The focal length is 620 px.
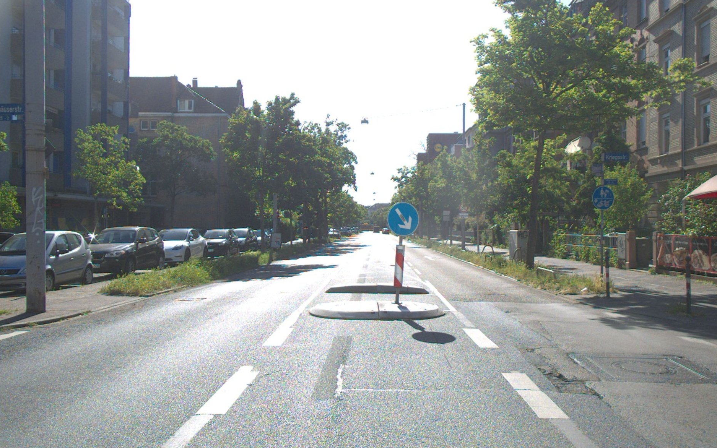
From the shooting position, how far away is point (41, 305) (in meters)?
11.4

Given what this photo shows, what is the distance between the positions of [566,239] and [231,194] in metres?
46.4

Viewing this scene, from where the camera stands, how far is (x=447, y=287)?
56.0 feet

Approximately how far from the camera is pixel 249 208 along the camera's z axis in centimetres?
7091

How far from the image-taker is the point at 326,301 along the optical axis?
43.4ft

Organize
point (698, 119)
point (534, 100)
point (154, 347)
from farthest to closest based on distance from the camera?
point (698, 119) > point (534, 100) > point (154, 347)

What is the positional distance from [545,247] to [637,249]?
1126 centimetres

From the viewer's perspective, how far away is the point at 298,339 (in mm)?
8565

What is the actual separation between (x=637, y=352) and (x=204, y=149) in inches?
2056

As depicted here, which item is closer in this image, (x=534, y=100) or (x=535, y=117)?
(x=535, y=117)

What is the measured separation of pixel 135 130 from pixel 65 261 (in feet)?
178

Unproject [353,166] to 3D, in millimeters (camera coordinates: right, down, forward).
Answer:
(-608, -6321, 71846)

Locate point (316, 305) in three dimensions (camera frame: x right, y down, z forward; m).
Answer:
(-0.81, 1.49, 11.93)

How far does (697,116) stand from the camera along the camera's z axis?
29.9 m

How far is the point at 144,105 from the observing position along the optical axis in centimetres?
6864

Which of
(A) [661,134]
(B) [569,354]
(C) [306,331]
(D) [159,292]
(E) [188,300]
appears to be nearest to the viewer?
(B) [569,354]

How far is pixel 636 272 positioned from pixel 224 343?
55.9ft

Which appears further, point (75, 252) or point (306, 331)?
point (75, 252)

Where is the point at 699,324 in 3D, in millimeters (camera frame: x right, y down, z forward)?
(5658, 1596, 10186)

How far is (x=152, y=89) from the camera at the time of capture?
70744 mm

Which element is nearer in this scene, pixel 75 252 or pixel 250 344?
pixel 250 344

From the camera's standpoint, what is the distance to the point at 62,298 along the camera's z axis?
1422 centimetres

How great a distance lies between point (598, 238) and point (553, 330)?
19.4 meters
